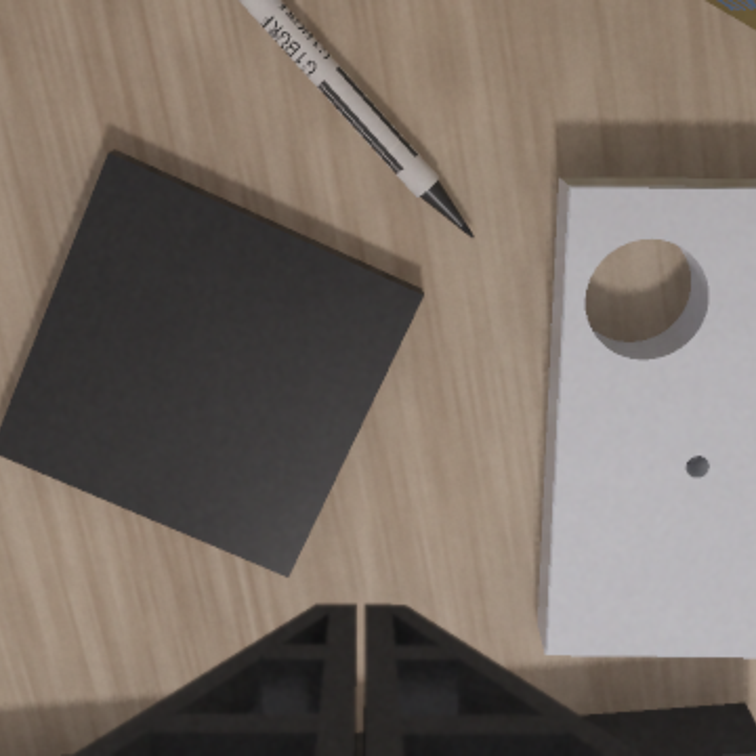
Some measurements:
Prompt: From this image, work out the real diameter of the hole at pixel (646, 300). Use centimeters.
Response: 3.0

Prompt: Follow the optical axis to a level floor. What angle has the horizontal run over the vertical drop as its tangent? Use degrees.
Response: 16

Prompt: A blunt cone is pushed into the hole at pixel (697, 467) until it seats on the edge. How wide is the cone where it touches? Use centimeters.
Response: 0.6

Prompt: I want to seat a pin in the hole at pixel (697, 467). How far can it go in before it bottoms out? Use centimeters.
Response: 1.0

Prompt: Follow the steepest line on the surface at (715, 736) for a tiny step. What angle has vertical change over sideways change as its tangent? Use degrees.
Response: 90

